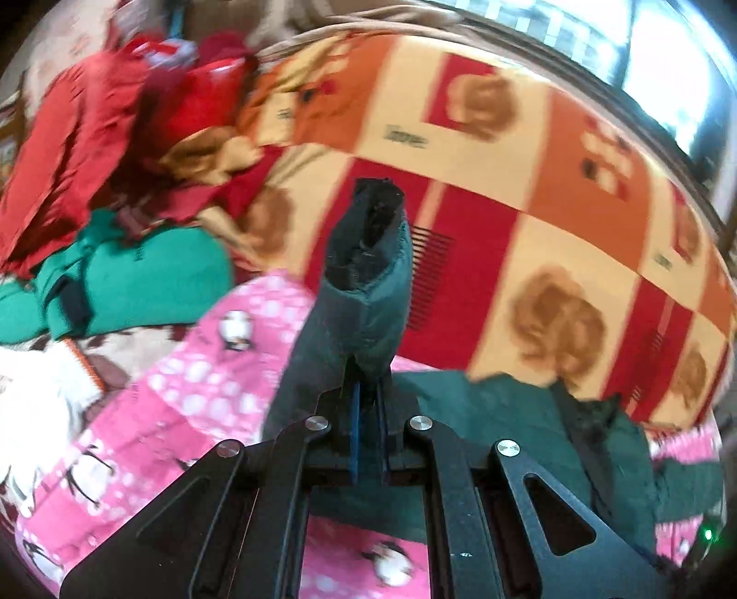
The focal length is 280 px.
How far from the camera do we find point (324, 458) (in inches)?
2.63

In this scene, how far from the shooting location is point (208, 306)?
263 mm

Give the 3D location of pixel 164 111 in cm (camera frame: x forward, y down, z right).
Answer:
(23.6, -24.8, -26.1)

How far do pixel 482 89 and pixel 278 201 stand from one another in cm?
35.8

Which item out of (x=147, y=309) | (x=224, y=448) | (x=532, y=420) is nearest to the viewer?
(x=224, y=448)

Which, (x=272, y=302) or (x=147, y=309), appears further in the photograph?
(x=272, y=302)

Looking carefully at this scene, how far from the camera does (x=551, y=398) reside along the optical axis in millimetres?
333

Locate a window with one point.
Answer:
(668, 69)

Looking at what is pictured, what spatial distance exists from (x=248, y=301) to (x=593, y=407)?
1.749 ft

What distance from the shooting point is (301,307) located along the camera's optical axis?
0.339 m

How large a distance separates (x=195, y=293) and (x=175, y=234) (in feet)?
0.272

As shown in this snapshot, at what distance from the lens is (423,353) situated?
14.79 inches

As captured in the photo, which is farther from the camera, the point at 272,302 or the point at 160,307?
the point at 272,302

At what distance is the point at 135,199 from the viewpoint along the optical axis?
248mm

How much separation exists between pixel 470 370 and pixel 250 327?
0.951ft

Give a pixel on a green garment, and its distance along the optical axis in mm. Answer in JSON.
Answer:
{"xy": [152, 277], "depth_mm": 232}

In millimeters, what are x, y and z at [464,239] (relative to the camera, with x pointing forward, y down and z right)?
(371, -86, 138)

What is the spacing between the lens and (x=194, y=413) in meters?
0.202

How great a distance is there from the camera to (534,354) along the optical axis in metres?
0.356
